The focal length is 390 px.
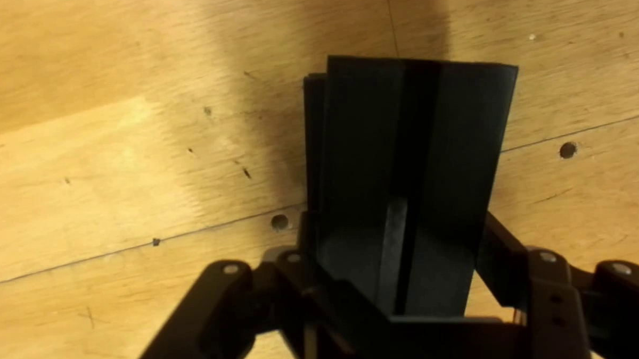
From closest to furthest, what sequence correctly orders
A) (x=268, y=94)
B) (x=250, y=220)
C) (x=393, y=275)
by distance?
(x=393, y=275), (x=268, y=94), (x=250, y=220)

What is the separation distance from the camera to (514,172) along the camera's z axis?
21.1cm

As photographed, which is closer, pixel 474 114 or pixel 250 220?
pixel 474 114

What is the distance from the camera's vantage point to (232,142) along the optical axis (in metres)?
0.200

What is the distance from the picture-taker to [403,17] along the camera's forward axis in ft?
0.597

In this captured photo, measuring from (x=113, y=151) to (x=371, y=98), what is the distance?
14.0 cm

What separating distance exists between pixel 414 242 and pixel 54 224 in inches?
7.45

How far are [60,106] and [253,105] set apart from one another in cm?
9.3

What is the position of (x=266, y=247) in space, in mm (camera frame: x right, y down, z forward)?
(-30, 38, 221)

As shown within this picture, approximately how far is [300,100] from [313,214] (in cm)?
6.6

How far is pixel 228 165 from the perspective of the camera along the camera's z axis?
204mm

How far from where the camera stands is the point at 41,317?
23.1 centimetres

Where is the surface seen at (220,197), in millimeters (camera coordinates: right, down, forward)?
(-53, 10, 210)

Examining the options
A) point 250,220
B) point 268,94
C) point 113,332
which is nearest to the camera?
point 268,94

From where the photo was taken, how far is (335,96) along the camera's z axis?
131 mm

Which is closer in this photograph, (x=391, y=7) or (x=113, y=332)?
(x=391, y=7)

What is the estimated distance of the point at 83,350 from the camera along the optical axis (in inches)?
9.46

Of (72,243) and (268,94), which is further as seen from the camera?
(72,243)

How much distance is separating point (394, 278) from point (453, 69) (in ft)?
0.281

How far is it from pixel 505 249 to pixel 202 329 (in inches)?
3.92

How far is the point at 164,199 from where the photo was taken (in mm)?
209

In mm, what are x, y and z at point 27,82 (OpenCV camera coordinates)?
(-138, -46, 186)

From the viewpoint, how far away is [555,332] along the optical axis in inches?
3.23
